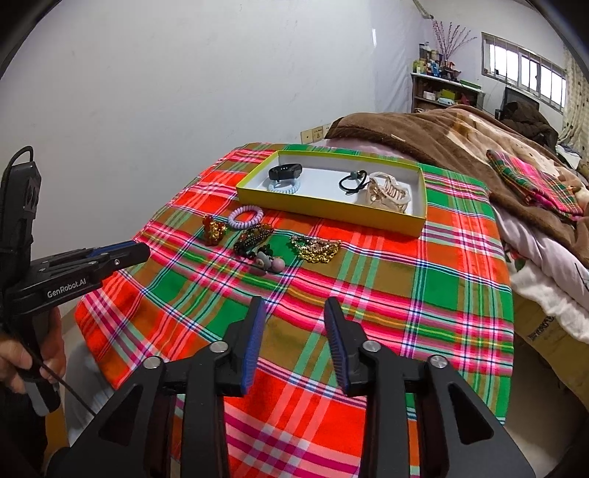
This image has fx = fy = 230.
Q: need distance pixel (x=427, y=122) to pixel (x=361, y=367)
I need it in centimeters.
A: 77.4 cm
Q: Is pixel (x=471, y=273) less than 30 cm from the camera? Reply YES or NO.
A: YES
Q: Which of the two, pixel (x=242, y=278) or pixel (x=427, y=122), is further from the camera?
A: pixel (x=427, y=122)
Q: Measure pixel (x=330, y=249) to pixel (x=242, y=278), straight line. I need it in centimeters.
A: 10.7 cm
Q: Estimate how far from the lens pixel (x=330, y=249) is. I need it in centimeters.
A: 26.3 cm
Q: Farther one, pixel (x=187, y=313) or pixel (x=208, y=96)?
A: pixel (x=208, y=96)
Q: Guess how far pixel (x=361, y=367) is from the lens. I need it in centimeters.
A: 7.1 cm
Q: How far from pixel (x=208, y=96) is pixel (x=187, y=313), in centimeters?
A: 94.2 cm
